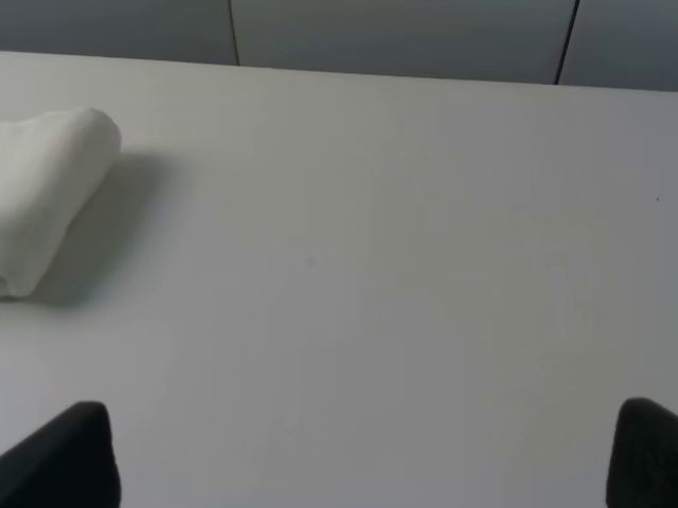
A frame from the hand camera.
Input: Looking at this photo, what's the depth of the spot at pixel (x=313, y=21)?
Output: 743 mm.
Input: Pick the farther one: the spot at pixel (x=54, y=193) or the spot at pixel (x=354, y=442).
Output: The spot at pixel (x=54, y=193).
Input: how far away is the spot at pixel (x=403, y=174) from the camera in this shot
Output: 555 mm.
